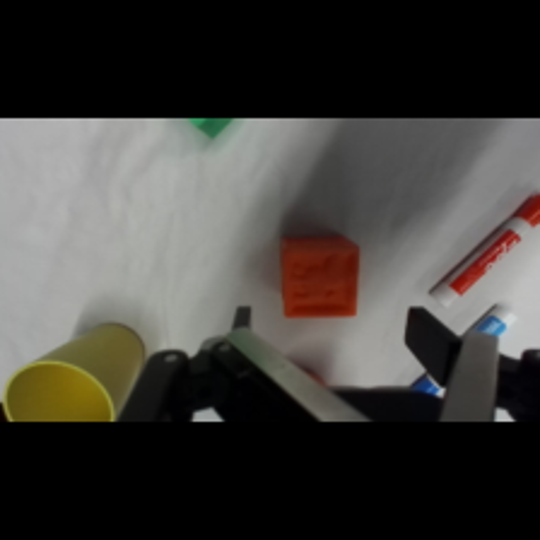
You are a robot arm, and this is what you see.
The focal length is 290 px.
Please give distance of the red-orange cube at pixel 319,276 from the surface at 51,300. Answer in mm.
256

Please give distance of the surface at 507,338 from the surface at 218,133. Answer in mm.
336

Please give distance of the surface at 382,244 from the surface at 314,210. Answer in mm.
69

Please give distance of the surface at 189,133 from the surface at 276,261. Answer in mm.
130

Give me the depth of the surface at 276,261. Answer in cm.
27.0

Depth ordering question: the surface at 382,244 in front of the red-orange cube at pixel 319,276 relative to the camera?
No.

